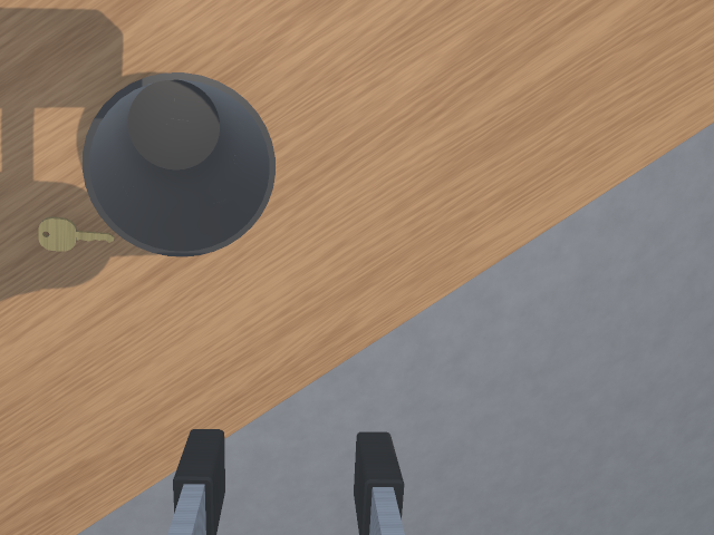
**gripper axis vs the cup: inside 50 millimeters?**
no

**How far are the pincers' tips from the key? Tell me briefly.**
Approximately 273 millimeters.

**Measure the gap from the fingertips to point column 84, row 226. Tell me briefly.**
roughly 273 millimeters

